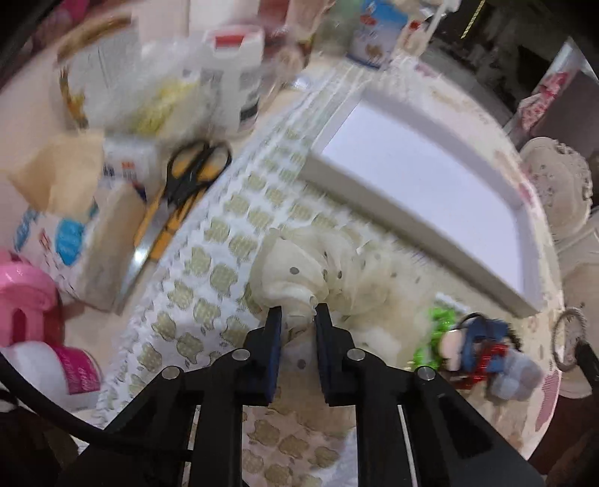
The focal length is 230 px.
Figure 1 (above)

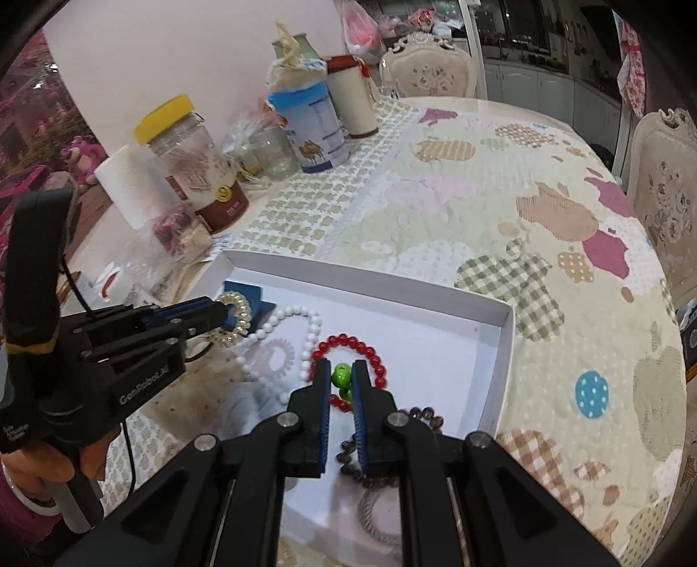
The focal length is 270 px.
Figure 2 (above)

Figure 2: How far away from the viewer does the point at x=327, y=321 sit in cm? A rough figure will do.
Roughly 25 cm from the viewpoint.
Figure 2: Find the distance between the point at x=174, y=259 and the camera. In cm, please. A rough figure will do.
That's 36 cm.
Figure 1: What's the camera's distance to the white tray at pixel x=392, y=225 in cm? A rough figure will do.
I'd say 18 cm.
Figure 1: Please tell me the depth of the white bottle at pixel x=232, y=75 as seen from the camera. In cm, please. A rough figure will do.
Estimated at 14 cm.
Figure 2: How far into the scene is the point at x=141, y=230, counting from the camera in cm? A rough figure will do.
The camera is 34 cm from the point at x=141, y=230.
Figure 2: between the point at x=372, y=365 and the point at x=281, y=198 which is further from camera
The point at x=281, y=198 lies farther out.
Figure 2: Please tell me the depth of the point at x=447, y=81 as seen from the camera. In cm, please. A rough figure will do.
Roughly 88 cm.
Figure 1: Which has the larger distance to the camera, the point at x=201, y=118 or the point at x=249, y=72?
Farther: the point at x=201, y=118
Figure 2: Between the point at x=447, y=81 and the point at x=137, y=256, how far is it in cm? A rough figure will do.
roughly 140 cm
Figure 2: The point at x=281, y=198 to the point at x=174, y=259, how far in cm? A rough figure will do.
roughly 21 cm
